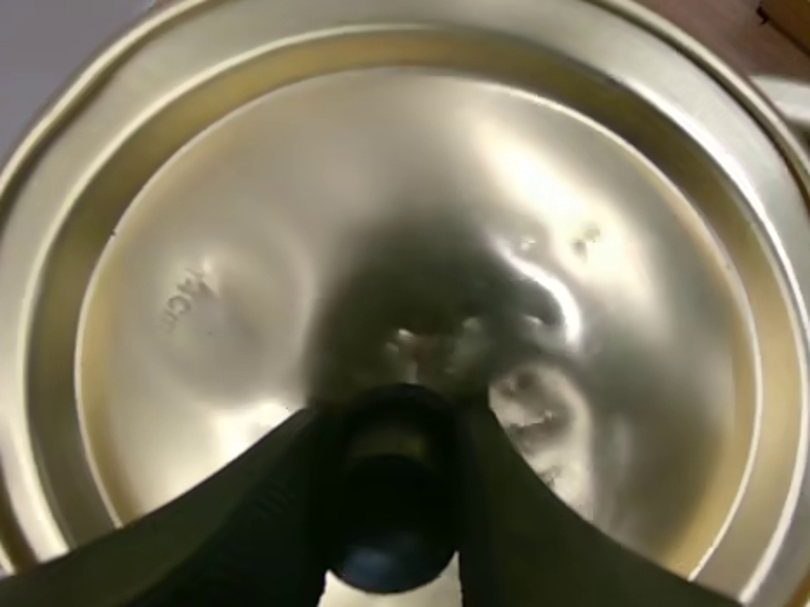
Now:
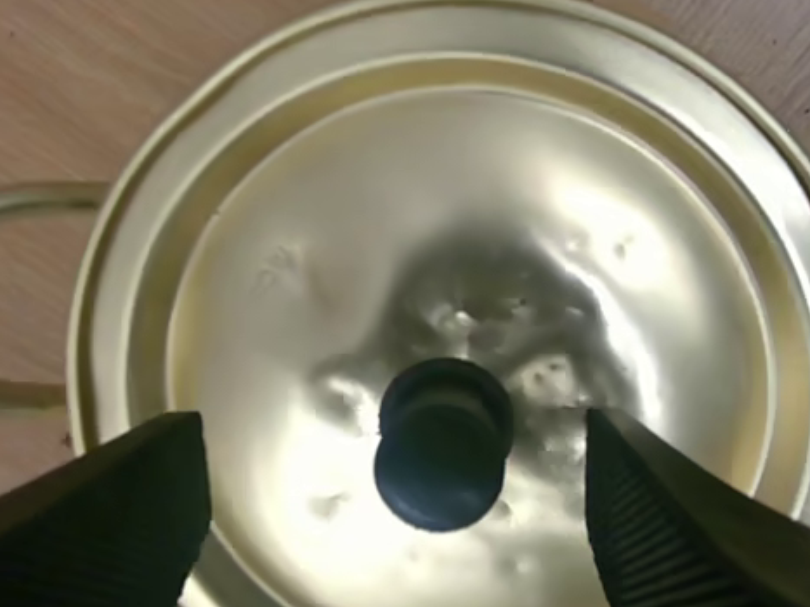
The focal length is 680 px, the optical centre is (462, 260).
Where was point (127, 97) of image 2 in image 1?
hidden
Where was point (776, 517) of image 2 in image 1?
on the gripper
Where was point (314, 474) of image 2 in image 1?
hidden
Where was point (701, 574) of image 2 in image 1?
on the gripper
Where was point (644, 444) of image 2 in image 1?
on the gripper
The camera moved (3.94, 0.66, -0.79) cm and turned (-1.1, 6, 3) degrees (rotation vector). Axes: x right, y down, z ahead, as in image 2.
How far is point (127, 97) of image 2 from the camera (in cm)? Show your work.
Same point in image 1: hidden, so can't triangulate
Estimated depth ≈ 21.4 cm
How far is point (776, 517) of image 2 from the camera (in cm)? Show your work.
Same point in image 1: it moves with the camera, so can't triangulate
Estimated depth ≈ 7.9 cm
